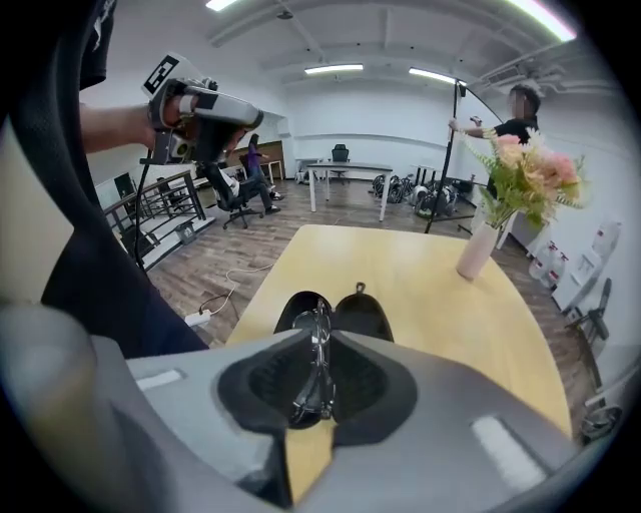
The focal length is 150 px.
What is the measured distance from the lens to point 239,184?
1.99 m

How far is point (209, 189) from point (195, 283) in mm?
5285

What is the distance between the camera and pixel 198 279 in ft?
4.43

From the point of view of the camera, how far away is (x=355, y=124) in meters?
3.60

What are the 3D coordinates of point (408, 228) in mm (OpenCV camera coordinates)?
(1300, -405, 2070)

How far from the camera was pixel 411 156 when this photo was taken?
367.2 centimetres

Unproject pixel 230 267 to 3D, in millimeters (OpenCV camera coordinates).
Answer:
(-984, 120, 1502)

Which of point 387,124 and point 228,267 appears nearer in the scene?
point 228,267

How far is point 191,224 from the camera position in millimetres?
1924

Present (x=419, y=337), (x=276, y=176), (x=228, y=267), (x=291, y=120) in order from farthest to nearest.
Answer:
1. (x=276, y=176)
2. (x=291, y=120)
3. (x=228, y=267)
4. (x=419, y=337)

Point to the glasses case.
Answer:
(362,313)

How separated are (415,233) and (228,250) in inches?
77.38

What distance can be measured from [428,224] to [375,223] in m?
0.89

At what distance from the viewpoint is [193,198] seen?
214.3 centimetres

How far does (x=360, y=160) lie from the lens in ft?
13.88

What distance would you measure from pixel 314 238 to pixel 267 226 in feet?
6.53

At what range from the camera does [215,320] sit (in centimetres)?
99.7

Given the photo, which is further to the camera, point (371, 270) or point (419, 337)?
point (371, 270)
